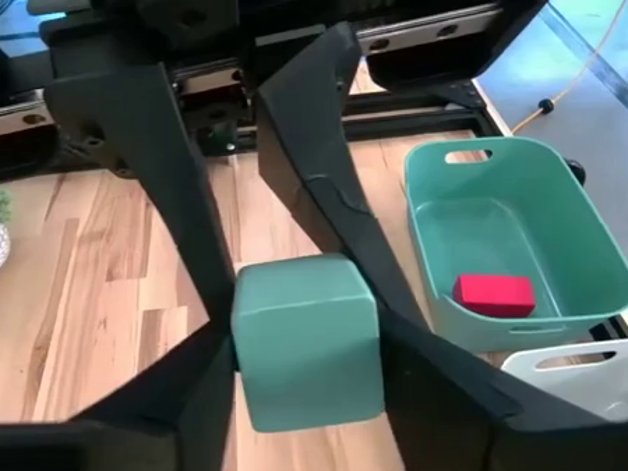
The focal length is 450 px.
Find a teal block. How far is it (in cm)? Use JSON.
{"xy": [306, 322], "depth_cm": 9.3}
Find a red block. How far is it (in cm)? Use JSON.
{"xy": [491, 294], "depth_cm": 39.0}
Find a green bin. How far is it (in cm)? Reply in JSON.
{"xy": [504, 218], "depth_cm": 48.4}
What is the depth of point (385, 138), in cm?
58.1
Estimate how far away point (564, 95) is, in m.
2.03
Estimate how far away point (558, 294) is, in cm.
41.5
